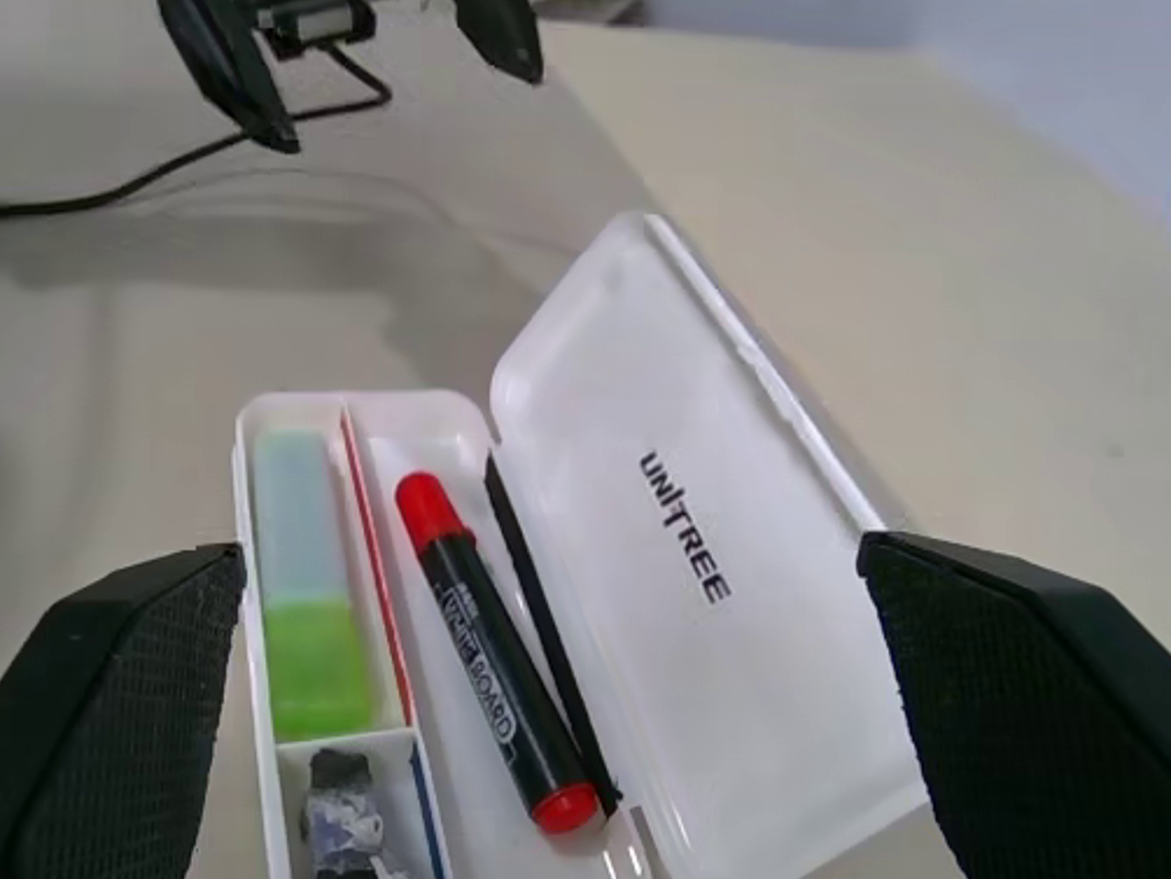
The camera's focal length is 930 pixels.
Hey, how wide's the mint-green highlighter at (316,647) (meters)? approximately 0.025 meters
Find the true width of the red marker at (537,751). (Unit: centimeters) approximately 1.7 centimeters
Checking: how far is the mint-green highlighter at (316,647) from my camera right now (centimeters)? approximately 24.9 centimeters
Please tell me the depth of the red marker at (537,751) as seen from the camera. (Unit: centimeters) approximately 23.4 centimeters
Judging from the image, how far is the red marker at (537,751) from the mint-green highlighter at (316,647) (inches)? approximately 2.6 inches
